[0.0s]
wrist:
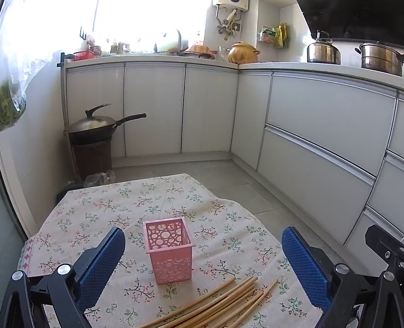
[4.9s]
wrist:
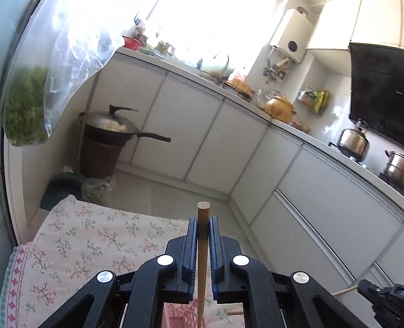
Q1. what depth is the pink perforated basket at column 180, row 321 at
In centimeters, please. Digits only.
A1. 28.8

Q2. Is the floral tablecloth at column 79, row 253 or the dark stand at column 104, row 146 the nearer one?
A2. floral tablecloth

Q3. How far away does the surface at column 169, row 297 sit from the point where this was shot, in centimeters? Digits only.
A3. 6.3

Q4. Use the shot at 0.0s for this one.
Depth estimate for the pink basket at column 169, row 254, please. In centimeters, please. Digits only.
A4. 27.6

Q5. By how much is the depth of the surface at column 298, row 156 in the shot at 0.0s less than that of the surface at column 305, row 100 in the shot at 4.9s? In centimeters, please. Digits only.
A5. 62.8

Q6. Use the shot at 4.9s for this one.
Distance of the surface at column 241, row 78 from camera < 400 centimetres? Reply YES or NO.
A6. YES.

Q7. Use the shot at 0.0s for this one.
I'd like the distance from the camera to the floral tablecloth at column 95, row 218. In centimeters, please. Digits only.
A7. 44.0

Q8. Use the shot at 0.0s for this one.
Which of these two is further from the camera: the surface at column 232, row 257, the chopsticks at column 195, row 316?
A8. surface at column 232, row 257

